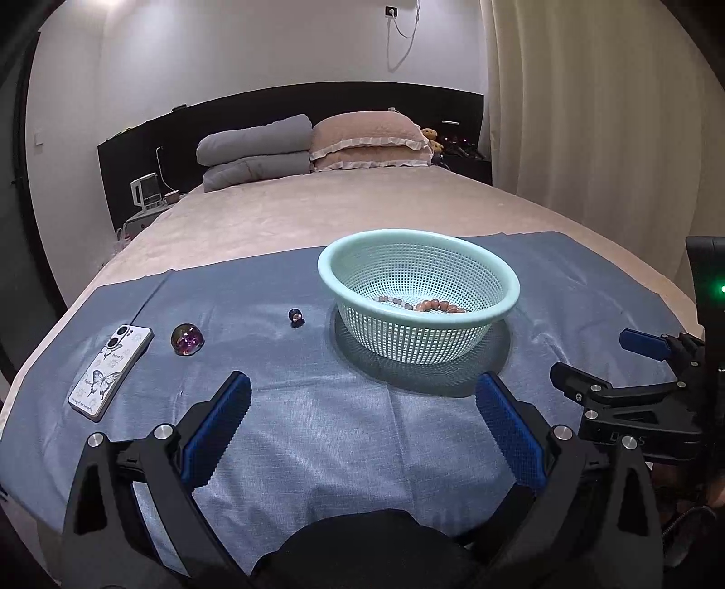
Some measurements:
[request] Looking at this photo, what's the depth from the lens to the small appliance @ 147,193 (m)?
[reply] Roughly 1.250 meters.
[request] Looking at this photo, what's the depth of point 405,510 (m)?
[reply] Roughly 0.155 meters.
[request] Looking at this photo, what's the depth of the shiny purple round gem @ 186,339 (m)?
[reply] Roughly 0.283 meters.
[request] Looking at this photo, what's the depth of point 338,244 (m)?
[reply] Roughly 0.305 meters.
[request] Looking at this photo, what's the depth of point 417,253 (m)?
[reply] Roughly 0.358 meters.
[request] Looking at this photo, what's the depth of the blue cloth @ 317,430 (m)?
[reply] Roughly 0.207 meters.
